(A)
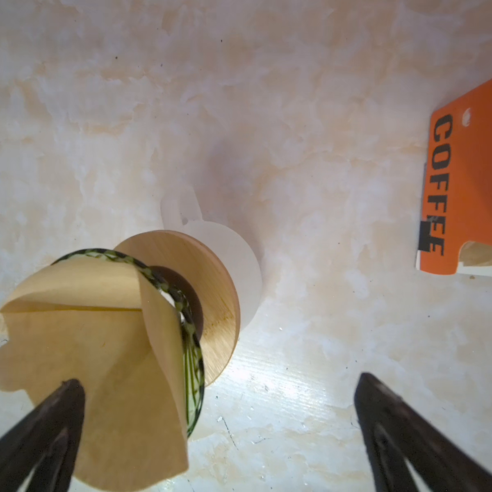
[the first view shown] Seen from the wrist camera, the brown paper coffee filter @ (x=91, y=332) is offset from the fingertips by 0.066 m to the left.
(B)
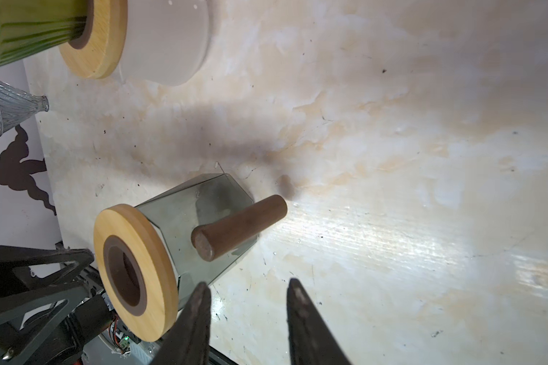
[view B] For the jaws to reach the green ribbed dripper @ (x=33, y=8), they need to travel 0.115 m to the left, 0.094 m up and 0.092 m forward.
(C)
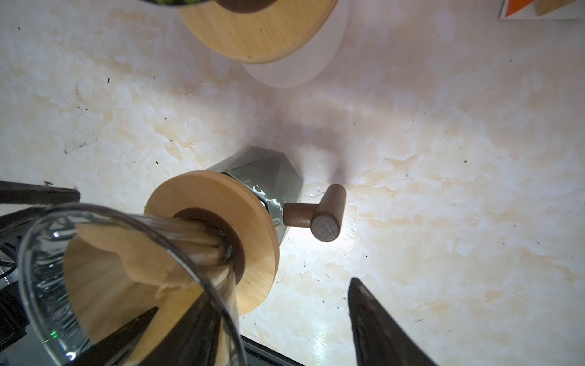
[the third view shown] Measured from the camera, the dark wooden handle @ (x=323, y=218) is 0.129 m away.
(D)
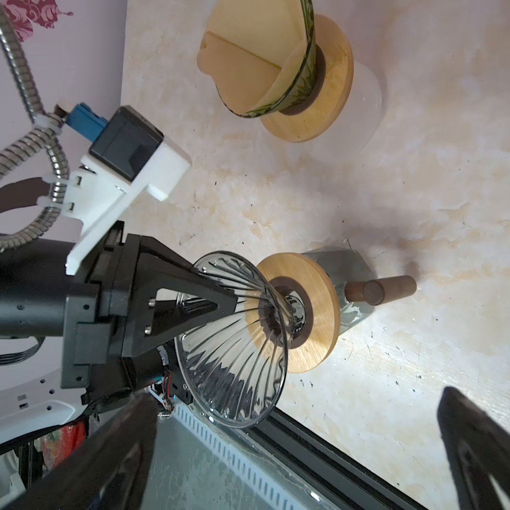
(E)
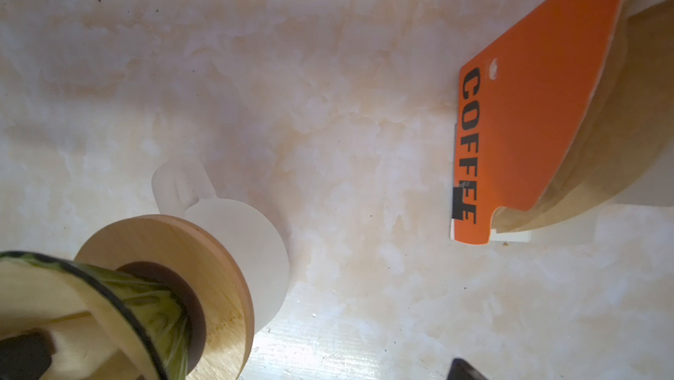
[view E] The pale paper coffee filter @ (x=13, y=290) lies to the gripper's left.
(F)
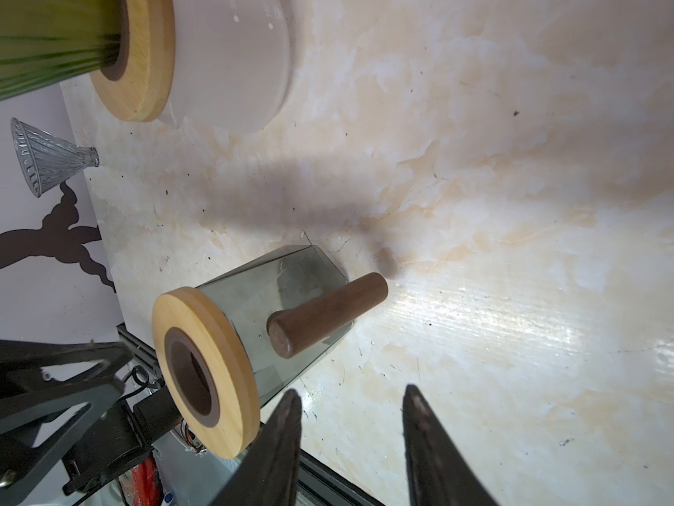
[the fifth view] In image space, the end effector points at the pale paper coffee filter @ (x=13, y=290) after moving up.
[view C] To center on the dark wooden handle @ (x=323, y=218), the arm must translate right.
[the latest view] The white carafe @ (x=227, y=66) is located 0.182 m from the end effector's fingertips.
